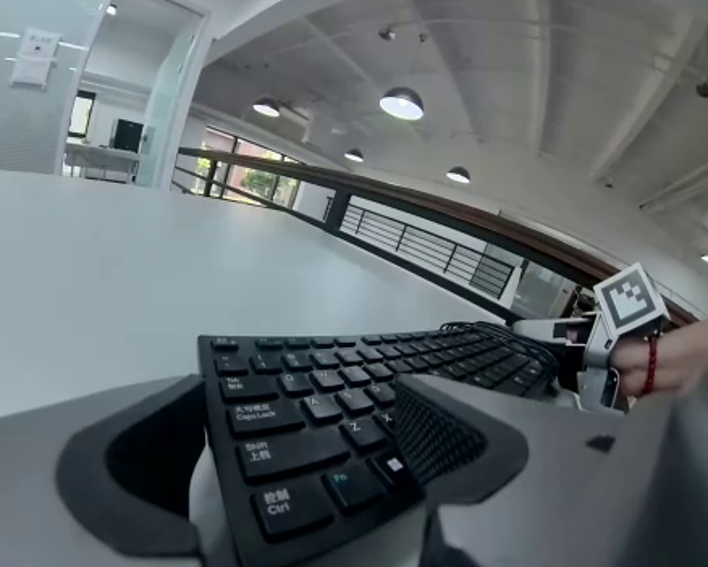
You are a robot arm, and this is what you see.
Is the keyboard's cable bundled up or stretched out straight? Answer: The cable is bundled up in loops.
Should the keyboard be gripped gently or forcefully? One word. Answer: Gently
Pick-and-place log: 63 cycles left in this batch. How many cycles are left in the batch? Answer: There are 63 cycles left in the batch.
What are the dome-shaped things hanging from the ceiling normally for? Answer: They're pendant lamps used to light the room.
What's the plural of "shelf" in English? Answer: The plural of "shelf" is "shelves".
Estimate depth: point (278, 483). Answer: approx. 0.07 meters
